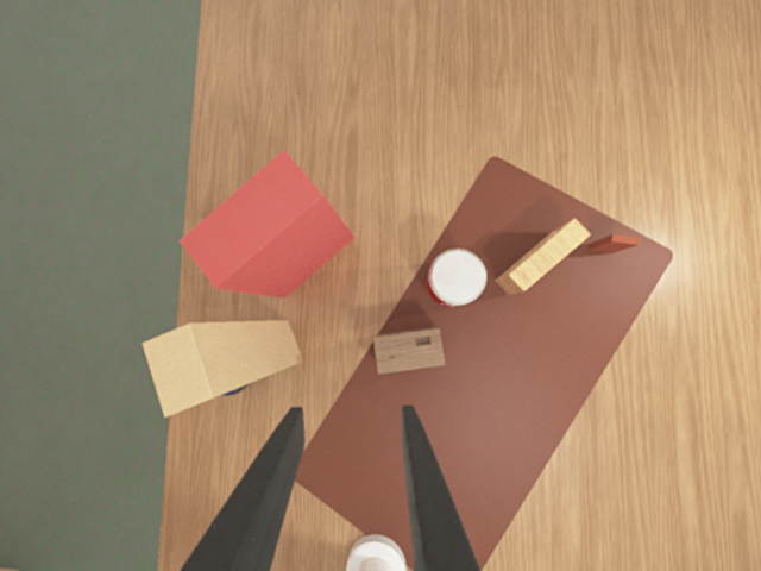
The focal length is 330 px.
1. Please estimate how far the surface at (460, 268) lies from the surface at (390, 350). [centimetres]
Approximately 14.8 cm
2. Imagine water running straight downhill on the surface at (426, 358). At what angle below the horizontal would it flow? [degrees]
Approximately 0°
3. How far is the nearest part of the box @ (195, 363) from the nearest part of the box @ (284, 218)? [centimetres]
Approximately 3.8 cm
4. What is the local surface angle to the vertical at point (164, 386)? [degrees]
Approximately 90°
